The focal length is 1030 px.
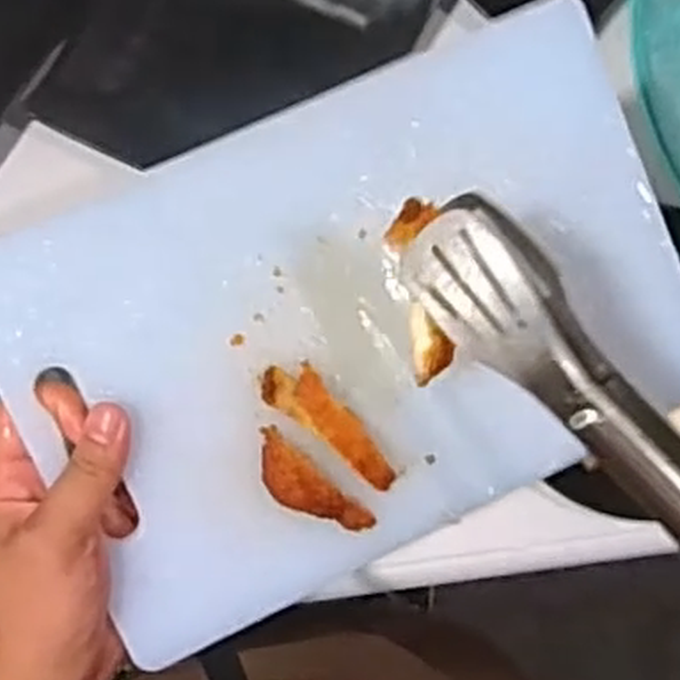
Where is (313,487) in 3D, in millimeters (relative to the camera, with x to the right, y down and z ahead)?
(-11, 61, 429)

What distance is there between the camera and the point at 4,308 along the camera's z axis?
414mm

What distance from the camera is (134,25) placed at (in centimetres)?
76.2

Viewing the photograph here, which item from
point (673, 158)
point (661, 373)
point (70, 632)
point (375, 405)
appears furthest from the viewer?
point (673, 158)

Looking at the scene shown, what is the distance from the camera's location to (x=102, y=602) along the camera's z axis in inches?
16.18

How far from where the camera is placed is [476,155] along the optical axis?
0.46 meters

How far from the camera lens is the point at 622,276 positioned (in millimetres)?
484

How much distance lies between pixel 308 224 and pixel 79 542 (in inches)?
6.33

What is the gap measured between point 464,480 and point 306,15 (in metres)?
0.44

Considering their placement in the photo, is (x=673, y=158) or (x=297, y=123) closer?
(x=297, y=123)

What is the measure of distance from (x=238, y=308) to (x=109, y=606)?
0.14 m

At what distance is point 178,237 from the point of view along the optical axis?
426 millimetres

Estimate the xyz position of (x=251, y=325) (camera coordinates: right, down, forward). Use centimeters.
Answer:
(-3.7, -0.6, 43.2)

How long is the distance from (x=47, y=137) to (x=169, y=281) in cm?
36.6

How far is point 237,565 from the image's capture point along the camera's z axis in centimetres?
43.4

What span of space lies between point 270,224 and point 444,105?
9.2cm

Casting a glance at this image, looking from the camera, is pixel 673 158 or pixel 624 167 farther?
pixel 673 158

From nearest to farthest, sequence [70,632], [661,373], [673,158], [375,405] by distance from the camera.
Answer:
[70,632]
[375,405]
[661,373]
[673,158]

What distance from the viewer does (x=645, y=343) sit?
49.0cm

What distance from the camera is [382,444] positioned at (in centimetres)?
44.5

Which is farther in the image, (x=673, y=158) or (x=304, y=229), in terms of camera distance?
(x=673, y=158)

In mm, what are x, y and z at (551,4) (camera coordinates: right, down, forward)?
(91, -145, 460)

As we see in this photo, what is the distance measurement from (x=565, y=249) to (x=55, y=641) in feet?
0.91
